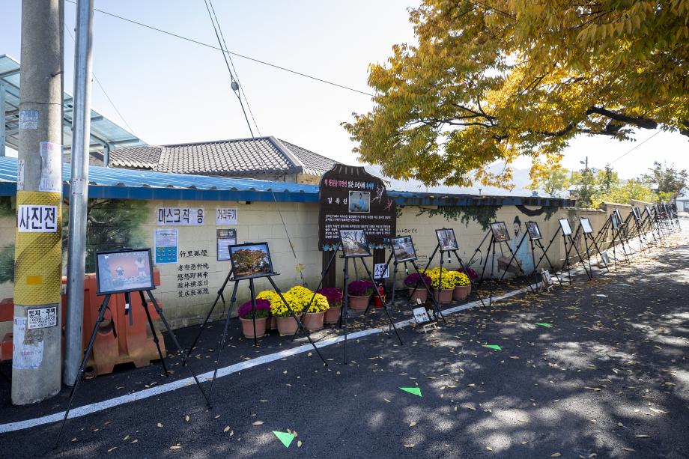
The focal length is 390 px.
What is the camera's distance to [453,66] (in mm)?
9320

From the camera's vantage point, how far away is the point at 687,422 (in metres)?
3.66

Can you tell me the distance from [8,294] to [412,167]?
420 inches

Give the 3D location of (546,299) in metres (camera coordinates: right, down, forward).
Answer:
(4.54, 1.58, 8.77)

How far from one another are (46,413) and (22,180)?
2318mm

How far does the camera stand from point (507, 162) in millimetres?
16688

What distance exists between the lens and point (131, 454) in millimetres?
3148

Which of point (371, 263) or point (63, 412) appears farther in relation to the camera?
point (371, 263)

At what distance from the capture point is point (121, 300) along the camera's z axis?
198 inches

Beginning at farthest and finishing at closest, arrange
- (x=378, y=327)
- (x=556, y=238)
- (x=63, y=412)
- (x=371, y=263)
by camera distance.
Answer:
(x=556, y=238) > (x=371, y=263) > (x=378, y=327) > (x=63, y=412)

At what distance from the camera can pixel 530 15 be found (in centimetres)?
489

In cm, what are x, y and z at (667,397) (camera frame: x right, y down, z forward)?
(344, 179, 414)

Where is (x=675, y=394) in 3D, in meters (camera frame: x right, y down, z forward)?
(3.58, 1.79, 4.20)

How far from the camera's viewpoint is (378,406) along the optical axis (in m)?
3.94

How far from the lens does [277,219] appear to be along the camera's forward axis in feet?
25.4

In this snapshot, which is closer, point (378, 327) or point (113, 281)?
point (113, 281)

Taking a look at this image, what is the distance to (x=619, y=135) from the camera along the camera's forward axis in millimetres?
10680

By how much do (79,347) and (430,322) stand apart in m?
5.10

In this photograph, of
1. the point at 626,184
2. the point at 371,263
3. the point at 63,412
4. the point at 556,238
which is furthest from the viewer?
the point at 626,184

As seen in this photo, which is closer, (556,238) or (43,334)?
(43,334)

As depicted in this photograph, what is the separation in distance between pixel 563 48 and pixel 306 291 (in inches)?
205

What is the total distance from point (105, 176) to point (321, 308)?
4.48 metres

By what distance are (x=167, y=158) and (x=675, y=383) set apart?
1903cm
